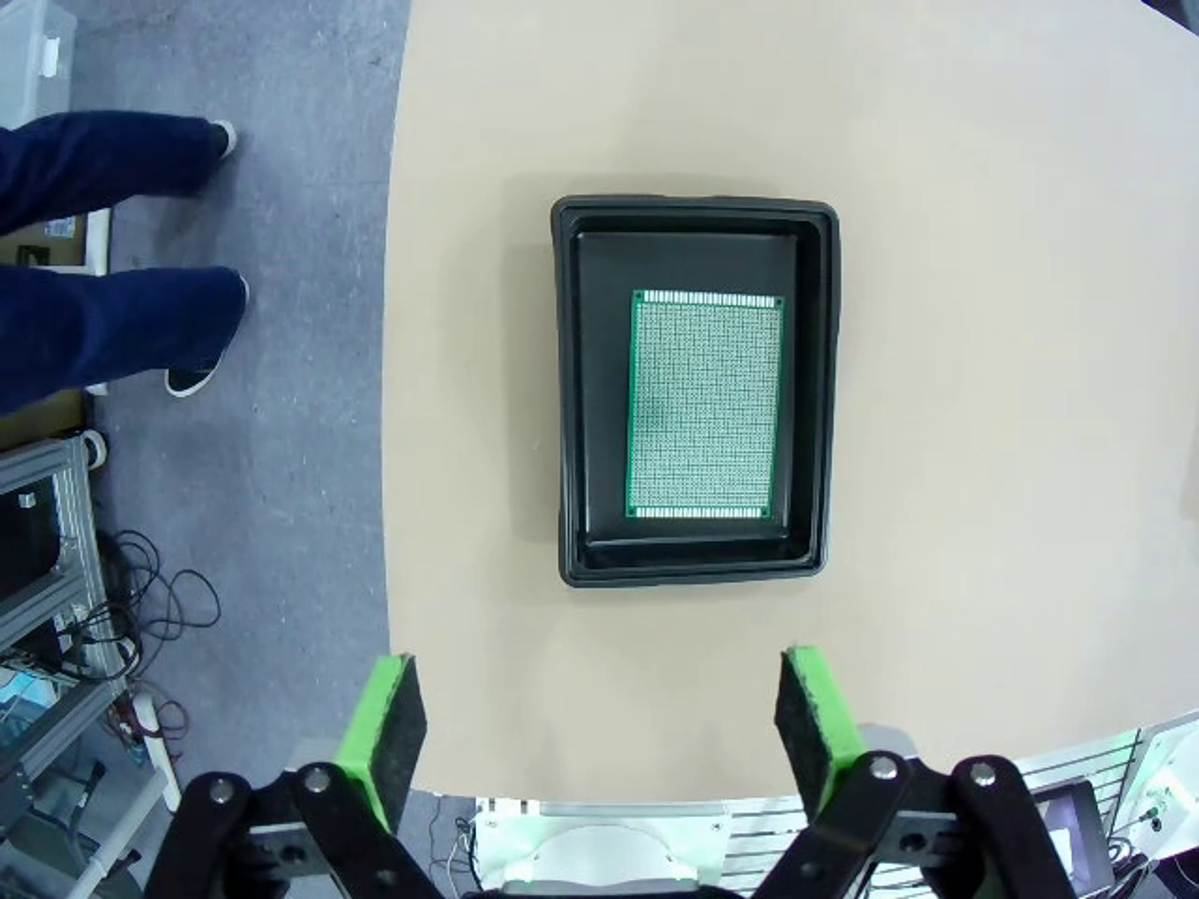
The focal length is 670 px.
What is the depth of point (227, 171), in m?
1.099
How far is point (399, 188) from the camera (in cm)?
31.9
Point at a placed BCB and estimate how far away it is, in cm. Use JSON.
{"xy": [707, 405], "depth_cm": 34.8}
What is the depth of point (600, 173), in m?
0.322
